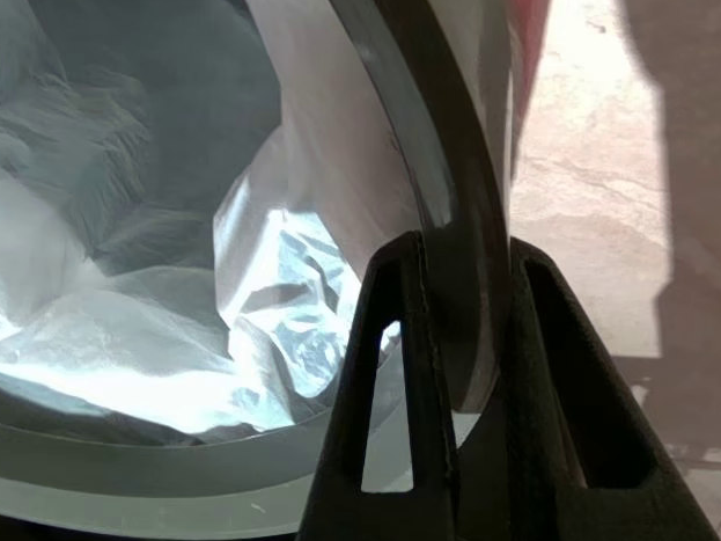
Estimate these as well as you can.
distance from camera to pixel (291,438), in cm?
Approximately 19.2 centimeters.
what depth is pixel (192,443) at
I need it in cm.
Roughly 20.5 centimeters from the viewpoint.
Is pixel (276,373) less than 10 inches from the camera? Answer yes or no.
yes
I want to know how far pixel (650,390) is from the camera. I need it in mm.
Pixel (650,390) sits about 630 millimeters away.
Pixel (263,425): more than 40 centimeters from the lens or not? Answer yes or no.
no
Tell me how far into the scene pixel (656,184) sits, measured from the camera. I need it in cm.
45.6 centimeters, roughly.
